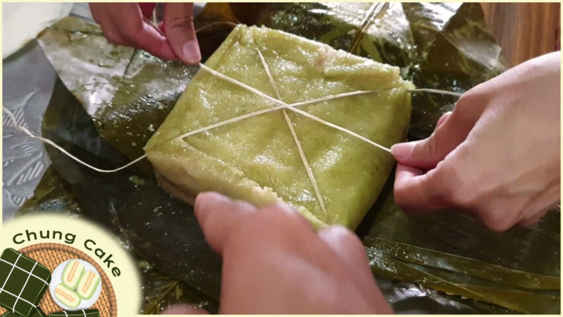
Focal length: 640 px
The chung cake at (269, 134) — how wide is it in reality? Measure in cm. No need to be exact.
12 centimeters
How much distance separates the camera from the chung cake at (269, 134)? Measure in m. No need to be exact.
0.45 meters
